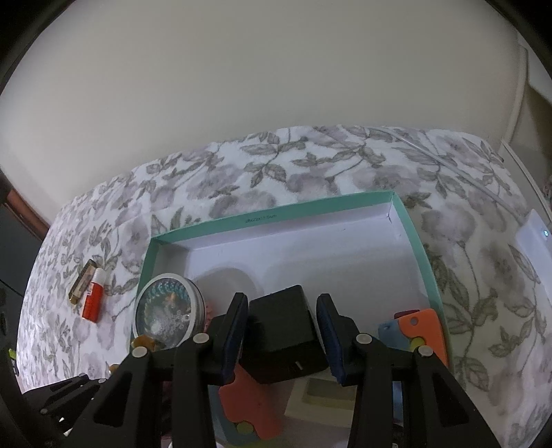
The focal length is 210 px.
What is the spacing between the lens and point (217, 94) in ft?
0.863

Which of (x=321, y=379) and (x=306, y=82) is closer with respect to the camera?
(x=321, y=379)

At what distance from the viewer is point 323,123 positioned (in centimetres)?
28.8

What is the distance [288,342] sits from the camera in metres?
0.097

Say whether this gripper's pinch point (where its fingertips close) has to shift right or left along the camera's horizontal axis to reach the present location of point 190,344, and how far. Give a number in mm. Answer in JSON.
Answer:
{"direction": "left", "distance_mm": 37}

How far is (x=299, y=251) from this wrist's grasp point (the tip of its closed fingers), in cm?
5.5

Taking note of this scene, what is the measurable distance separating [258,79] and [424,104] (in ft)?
0.852

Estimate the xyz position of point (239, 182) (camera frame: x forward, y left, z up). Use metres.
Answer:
(0.239, 0.047, 0.071)

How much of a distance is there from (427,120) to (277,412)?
417 mm

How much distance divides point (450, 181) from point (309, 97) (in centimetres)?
22.5

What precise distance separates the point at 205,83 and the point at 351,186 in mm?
273

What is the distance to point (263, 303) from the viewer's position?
125 mm

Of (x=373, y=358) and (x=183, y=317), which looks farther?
(x=183, y=317)

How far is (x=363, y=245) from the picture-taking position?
0.164 m

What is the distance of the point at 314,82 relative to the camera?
23.8cm

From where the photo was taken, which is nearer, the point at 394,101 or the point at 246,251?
the point at 246,251

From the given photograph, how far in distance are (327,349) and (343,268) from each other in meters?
0.079

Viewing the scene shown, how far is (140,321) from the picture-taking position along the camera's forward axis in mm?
135

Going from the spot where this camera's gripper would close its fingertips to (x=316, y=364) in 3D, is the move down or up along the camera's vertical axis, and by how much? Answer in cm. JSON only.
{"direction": "down", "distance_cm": 3.0}

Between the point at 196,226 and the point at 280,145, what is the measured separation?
0.528 feet

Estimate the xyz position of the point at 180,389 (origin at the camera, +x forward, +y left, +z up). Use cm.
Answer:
(5.0, 3.1, -4.7)

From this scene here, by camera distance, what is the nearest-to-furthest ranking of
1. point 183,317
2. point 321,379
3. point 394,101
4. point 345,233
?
point 321,379 < point 183,317 < point 345,233 < point 394,101

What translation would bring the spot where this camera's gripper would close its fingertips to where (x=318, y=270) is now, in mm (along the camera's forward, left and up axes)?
(32, -29, 15)

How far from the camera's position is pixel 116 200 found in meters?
0.312

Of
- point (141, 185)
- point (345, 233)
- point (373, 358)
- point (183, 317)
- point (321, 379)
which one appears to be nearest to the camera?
point (373, 358)

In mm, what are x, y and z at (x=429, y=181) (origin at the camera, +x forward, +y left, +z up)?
(184, -164, 67)

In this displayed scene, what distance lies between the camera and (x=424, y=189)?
181 mm
